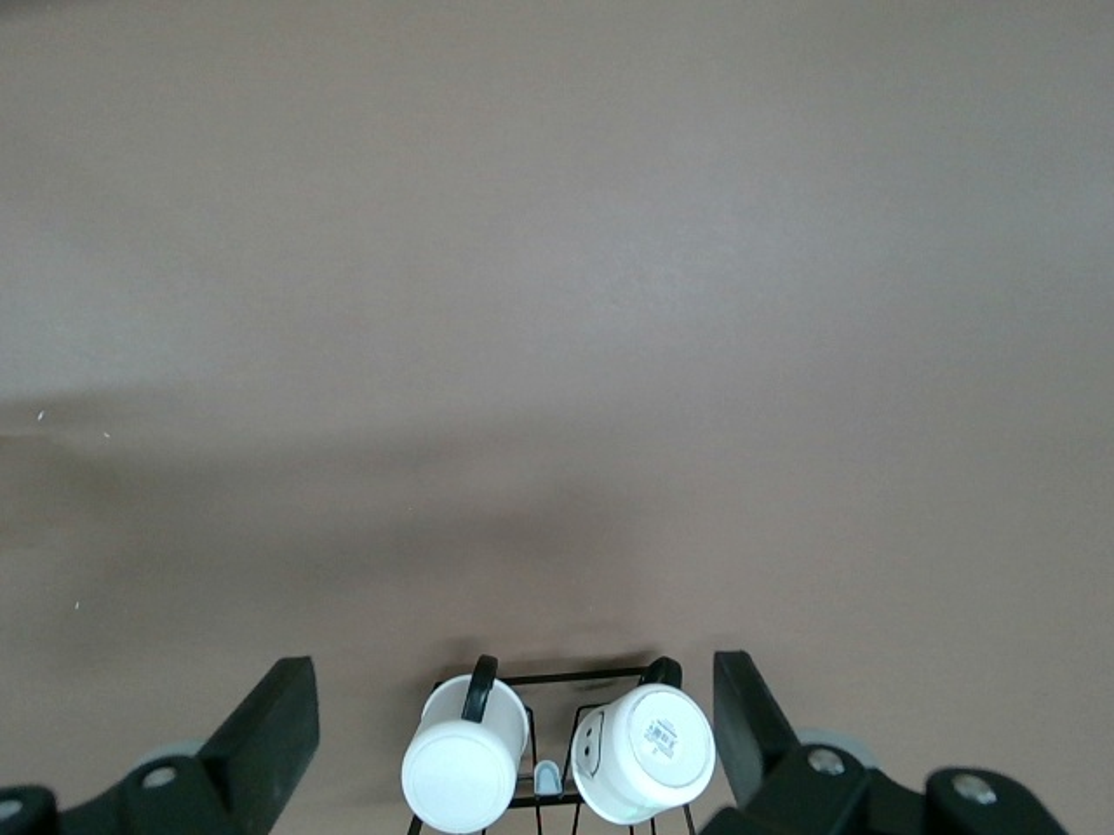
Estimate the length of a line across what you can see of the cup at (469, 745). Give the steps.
Physical size ≈ 8.0 cm
Opposite edges: (420, 725), (517, 764)
Apparent size = √((517 − 420)² + (764 − 725)²) = 105 px
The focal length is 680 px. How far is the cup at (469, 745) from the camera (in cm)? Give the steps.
Distance = focal length × physical size ÷ apparent size = 680 × 8.0 ÷ 105 = 51.8 cm
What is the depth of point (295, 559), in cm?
63.9
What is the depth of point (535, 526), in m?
0.631
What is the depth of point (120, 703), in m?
0.660
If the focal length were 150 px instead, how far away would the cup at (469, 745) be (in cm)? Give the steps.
Distance = focal length × physical size ÷ apparent size = 150 × 8.0 ÷ 105 = 11.4 cm
